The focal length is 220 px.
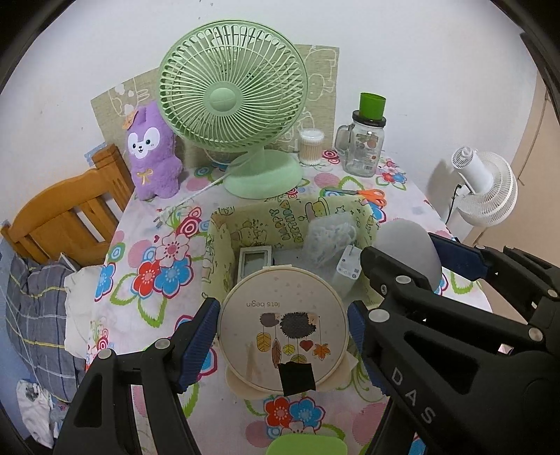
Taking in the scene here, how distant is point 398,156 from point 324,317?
67.2 cm

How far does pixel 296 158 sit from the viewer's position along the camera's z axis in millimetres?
499

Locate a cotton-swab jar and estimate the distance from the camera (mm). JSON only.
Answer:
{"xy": [310, 147], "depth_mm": 440}

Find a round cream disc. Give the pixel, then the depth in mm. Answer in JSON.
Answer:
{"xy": [284, 325], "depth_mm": 110}

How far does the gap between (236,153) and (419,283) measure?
525 mm

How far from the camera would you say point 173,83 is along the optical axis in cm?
19.8

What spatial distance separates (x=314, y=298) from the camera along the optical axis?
11.8cm

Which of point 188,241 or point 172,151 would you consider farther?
point 172,151

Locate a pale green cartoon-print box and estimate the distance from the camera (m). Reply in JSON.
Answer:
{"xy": [223, 241], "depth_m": 0.262}

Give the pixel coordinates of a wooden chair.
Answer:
(66, 216)

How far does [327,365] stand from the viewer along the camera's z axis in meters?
0.099

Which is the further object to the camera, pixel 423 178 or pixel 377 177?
pixel 423 178

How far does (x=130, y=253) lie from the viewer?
1.116 ft

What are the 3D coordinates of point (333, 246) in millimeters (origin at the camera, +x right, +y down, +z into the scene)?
(61, 3, 258)

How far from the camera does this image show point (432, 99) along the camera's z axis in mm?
415

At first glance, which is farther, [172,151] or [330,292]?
[172,151]

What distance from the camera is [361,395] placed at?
19.9 cm

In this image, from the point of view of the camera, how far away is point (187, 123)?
0.254 meters

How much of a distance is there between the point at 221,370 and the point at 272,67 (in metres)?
0.374

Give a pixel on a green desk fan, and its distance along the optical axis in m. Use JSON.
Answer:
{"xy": [233, 102], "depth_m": 0.224}

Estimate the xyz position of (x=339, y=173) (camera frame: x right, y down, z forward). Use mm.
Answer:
(128, -161, 457)

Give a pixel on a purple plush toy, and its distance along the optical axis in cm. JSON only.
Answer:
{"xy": [153, 157], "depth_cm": 36.4}

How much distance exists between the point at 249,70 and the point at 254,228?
0.203 metres
